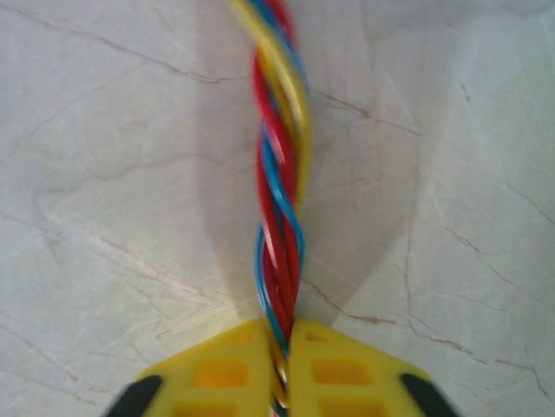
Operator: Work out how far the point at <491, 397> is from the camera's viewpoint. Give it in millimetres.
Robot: 95
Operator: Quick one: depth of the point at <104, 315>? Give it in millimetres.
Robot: 96
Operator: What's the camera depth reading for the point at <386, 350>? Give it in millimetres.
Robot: 93
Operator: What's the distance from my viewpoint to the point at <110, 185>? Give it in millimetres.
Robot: 88
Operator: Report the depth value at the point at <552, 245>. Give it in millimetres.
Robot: 85
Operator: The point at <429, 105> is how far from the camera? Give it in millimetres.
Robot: 80
